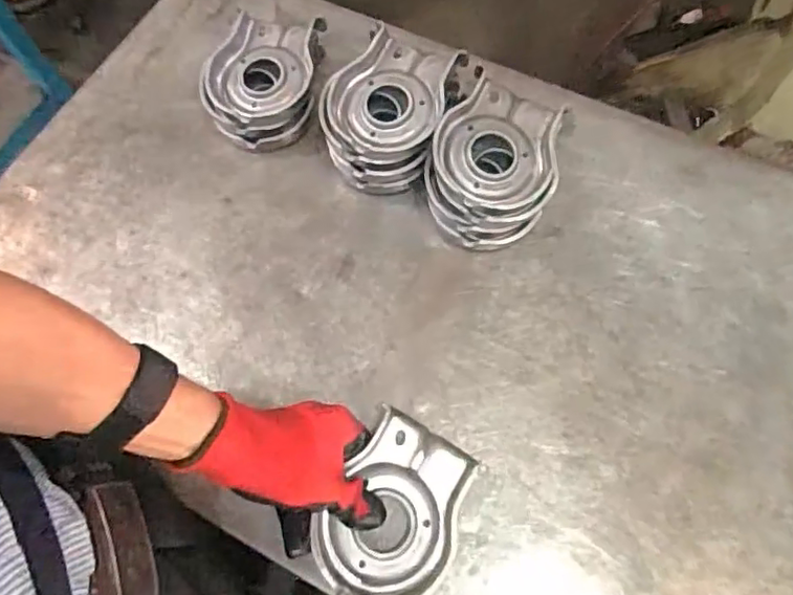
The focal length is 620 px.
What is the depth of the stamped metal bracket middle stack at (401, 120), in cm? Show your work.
Endpoints: (405, 37), (349, 184)
Actual size ≈ 15.0 cm
Size in pixels = √((405 - 349)² + (184 - 37)²) = 157 px
Depth = focal length · actual size / size in pixels = 620 · 15.0 / 157 = 59.2 cm
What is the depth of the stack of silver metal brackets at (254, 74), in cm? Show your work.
Endpoints: (247, 13), (247, 150)
Actual size ≈ 14.0 cm
Size in pixels = 150 - 13 = 137 px
Depth = focal length · actual size / size in pixels = 620 · 14.0 / 137 = 63.4 cm
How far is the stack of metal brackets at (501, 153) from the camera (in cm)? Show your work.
Endpoints: (488, 77), (488, 251)
Actual size ≈ 15.8 cm
Size in pixels = 251 - 77 = 174 px
Depth = focal length · actual size / size in pixels = 620 · 15.8 / 174 = 56.3 cm
